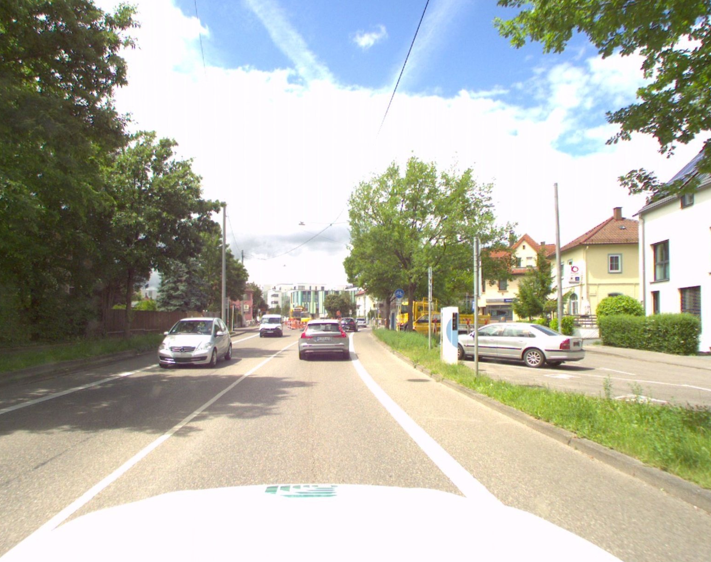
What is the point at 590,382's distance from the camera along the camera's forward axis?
463 inches

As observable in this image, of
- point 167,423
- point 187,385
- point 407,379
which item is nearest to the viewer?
point 167,423

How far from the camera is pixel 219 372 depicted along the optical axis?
12373 millimetres

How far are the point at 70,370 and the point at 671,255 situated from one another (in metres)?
29.7

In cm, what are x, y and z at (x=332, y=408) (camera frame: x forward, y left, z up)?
(736, 43, -211)

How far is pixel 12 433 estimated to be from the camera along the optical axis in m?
5.39

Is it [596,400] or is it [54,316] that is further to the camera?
[54,316]

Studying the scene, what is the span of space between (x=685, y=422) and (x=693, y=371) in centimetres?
1132

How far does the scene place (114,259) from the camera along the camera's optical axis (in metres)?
20.2

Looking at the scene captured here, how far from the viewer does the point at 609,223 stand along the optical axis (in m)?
41.0

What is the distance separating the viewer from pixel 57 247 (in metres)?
18.3

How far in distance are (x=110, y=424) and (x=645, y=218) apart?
106 feet

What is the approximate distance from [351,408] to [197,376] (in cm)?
564

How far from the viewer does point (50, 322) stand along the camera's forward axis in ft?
59.1

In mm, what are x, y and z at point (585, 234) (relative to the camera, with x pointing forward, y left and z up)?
(42808, -19553, 3795)

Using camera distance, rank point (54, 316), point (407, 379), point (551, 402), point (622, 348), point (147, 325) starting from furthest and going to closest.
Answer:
point (147, 325) > point (622, 348) > point (54, 316) > point (407, 379) > point (551, 402)

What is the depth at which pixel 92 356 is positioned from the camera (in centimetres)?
1367

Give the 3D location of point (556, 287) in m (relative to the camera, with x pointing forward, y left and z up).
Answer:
(39.84, -16.16, -0.73)

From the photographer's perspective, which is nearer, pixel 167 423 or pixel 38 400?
pixel 167 423

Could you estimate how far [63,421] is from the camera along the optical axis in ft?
20.0

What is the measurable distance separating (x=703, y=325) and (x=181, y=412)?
23306mm

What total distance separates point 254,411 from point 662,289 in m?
28.5

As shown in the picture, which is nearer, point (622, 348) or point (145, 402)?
point (145, 402)
